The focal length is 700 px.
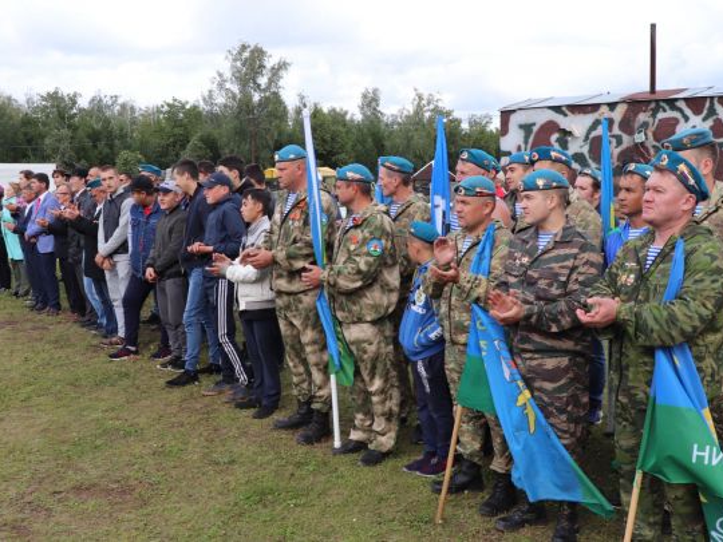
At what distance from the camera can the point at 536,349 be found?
4092 millimetres

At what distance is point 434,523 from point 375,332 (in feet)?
5.05

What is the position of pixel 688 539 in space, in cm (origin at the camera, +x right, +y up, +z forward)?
(161, -132, 341)

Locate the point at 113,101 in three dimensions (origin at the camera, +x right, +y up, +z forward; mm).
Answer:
(-27615, 18930, 79374)

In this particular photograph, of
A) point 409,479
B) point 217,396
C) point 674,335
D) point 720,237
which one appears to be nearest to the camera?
point 674,335

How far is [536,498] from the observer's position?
4003mm

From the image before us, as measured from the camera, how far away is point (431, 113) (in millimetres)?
56370

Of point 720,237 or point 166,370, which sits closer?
point 720,237

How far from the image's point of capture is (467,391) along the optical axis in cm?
442

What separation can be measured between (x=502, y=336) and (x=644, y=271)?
1065 millimetres

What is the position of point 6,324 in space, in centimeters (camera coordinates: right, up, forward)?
(-551, -83, 1112)

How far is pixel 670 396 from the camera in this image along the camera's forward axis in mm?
3243

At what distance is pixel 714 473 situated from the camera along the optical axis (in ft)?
10.4

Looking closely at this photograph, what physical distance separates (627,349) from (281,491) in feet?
9.03

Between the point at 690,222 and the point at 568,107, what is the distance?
8755 millimetres

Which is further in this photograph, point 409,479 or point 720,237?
point 409,479

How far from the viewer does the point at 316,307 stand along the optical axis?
594 centimetres

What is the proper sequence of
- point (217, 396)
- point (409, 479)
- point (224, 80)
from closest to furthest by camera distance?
point (409, 479), point (217, 396), point (224, 80)

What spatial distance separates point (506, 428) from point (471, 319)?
2.36ft

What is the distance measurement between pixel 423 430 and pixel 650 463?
2217 millimetres

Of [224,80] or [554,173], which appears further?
[224,80]

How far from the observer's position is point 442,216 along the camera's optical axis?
5252 mm

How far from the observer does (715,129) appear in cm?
1032
